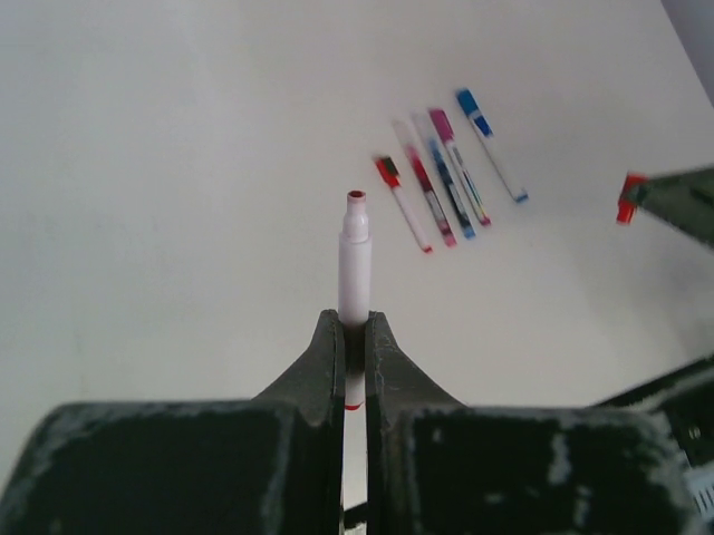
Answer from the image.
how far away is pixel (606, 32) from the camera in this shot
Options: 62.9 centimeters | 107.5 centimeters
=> 62.9 centimeters
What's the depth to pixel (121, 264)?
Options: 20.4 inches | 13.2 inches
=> 13.2 inches
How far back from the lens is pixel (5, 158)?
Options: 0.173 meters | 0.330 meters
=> 0.330 meters
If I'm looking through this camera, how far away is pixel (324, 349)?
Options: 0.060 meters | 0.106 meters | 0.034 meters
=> 0.106 meters
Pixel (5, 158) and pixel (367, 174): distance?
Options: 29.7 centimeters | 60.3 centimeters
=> 29.7 centimeters
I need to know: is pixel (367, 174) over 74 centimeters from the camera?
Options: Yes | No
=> No
